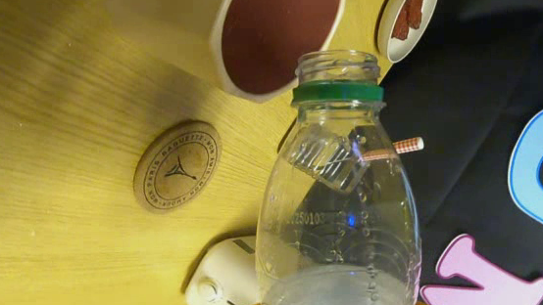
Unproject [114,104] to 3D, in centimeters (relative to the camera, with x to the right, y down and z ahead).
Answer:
(-10.4, -3.7, 19.1)

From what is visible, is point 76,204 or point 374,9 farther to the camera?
point 374,9

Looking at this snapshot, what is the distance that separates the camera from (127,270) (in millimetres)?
263

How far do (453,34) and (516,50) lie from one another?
0.558 feet

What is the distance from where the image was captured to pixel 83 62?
0.510 ft

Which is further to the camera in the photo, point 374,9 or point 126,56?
point 374,9

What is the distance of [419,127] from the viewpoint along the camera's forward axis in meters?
0.642

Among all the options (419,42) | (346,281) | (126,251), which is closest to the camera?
(346,281)

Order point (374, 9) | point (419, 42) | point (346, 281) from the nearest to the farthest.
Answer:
point (346, 281) → point (374, 9) → point (419, 42)

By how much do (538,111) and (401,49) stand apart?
1.207ft

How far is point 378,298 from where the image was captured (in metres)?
0.088

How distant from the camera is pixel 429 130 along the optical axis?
0.631 metres

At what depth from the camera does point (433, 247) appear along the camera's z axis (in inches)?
22.83

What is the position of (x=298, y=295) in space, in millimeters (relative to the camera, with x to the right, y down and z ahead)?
(7, 53, 95)

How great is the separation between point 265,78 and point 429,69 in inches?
25.82

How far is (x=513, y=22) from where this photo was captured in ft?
1.941

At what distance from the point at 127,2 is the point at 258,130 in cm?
24.2

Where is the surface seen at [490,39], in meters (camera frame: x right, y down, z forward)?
(0.514, -0.339, 0.611)

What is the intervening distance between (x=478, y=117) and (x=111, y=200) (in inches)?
27.26

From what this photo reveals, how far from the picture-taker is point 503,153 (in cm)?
55.5

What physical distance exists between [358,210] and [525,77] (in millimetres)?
760

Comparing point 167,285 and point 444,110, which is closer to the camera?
point 167,285

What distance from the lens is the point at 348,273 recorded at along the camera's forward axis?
9.0 centimetres
